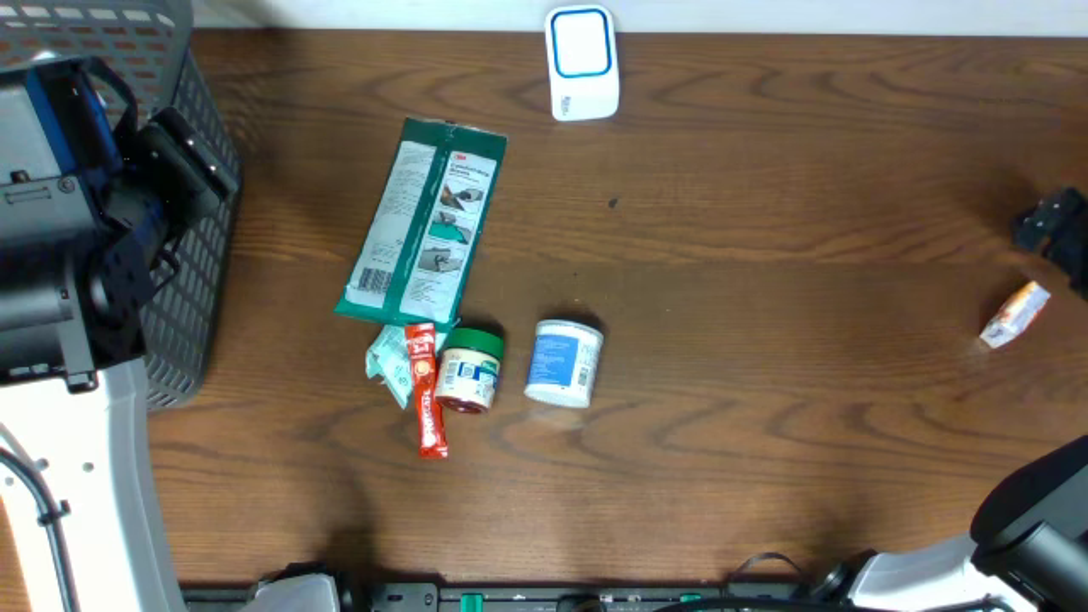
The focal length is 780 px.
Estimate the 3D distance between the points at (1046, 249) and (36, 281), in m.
0.782
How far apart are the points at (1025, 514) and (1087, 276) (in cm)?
35.0
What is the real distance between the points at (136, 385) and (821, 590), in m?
0.614
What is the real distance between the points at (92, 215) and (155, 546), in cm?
16.8
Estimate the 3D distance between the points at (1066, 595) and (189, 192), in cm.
60.5
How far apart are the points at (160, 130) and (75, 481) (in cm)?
24.3
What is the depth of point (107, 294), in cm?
35.6
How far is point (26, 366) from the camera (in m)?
0.342
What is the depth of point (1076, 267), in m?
0.709
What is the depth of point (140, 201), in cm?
45.7
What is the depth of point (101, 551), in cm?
35.3
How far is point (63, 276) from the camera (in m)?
0.342
